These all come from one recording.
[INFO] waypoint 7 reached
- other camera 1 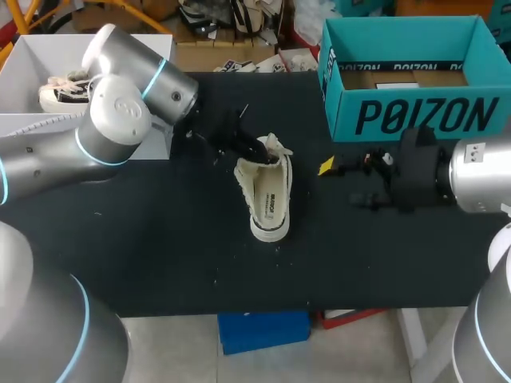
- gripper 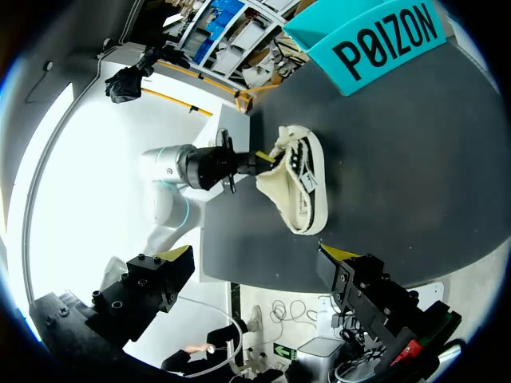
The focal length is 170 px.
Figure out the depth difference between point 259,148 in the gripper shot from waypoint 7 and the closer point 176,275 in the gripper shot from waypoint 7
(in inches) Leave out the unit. 19.1
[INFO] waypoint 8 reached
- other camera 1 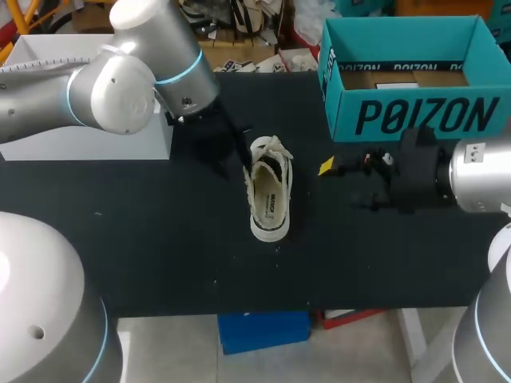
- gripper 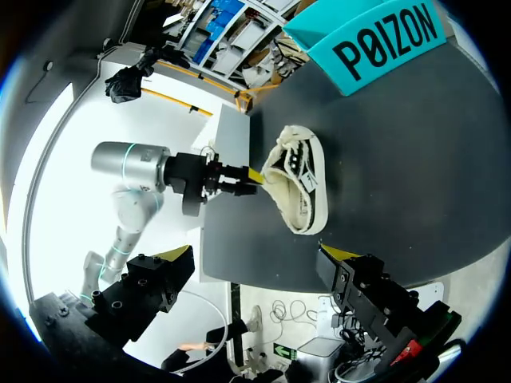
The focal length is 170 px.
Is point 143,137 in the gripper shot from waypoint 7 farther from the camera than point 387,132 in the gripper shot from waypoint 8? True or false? True
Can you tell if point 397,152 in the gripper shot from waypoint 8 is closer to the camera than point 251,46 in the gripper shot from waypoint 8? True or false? True
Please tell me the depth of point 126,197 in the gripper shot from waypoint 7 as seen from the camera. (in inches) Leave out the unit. 49.3
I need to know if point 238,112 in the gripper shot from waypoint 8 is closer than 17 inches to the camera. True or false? False
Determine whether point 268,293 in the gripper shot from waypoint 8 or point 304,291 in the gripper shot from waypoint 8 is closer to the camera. point 304,291 in the gripper shot from waypoint 8
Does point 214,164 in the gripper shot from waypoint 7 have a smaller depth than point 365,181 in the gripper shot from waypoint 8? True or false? False
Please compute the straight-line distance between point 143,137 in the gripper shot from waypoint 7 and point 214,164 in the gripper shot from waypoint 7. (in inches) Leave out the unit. 68.0
